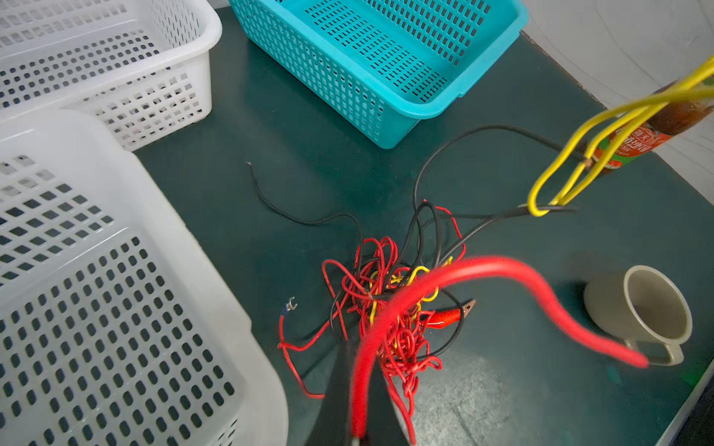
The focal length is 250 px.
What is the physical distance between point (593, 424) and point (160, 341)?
40.1cm

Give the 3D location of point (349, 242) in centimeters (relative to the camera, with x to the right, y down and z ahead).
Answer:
(-0.3, 2.9, 27.5)

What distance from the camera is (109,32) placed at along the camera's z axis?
33.4 centimetres

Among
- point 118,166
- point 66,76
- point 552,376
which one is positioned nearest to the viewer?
point 118,166

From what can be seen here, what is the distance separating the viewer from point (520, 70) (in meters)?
0.433

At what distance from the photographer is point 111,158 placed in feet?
0.539

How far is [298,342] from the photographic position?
23.1 cm

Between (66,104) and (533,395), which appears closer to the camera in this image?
(66,104)

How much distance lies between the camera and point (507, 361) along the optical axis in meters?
0.249

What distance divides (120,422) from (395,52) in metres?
0.512

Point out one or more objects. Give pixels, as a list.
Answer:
- red cable [483, 266]

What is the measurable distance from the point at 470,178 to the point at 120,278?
1.289 feet

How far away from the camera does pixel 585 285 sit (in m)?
0.291

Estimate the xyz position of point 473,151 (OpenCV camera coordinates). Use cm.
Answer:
(17.0, -8.2, 35.0)

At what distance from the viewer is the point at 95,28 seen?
0.328m

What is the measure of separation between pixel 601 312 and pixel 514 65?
383 mm

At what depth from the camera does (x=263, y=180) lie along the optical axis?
0.289 metres

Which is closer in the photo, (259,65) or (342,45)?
(259,65)
